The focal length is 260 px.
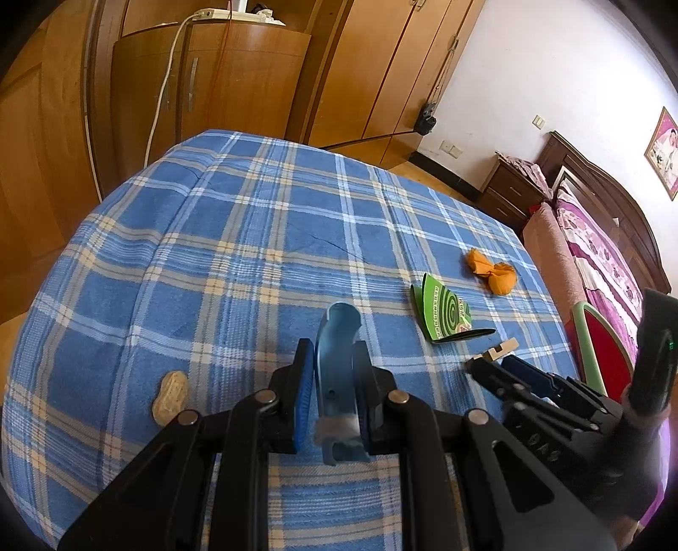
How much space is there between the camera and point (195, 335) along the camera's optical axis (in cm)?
13.7

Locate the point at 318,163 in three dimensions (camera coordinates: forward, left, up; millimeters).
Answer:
(316, 22, 152)

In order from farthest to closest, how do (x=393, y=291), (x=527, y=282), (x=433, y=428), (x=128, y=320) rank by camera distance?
(x=527, y=282) > (x=393, y=291) > (x=128, y=320) > (x=433, y=428)

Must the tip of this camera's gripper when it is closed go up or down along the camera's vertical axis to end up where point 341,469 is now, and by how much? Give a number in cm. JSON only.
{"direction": "down", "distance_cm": 6.6}

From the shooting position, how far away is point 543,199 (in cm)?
133.0

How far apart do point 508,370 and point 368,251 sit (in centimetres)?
16.4

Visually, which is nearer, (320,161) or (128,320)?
(128,320)

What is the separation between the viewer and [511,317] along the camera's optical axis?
238 millimetres

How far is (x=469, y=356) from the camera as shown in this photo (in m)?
0.187

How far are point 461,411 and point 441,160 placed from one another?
7.358ft

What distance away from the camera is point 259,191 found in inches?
9.52

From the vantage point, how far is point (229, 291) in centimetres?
16.3

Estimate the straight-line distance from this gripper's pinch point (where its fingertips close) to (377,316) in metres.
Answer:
0.065

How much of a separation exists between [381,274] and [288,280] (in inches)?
3.13

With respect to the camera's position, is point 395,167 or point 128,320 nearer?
point 128,320

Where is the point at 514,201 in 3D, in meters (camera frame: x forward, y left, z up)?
(1.462, -1.263, 0.558)

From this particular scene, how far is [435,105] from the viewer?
59.49 inches

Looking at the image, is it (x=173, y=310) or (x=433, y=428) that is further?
(x=173, y=310)

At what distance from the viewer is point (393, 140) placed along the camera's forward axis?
1.385 metres

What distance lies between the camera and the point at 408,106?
1.191 m

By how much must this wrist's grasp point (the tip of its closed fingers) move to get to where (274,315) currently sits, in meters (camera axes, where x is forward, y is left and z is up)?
(0.032, 0.039, 0.012)

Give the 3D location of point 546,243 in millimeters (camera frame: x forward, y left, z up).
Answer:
(1050, -1129, 197)

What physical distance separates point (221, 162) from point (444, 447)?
1.035ft

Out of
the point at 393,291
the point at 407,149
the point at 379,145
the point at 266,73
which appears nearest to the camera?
the point at 393,291

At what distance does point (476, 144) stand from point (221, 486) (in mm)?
2301

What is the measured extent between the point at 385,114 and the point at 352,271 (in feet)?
3.904

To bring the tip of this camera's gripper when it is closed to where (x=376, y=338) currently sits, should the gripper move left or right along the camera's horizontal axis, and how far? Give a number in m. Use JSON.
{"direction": "right", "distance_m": 0.028}
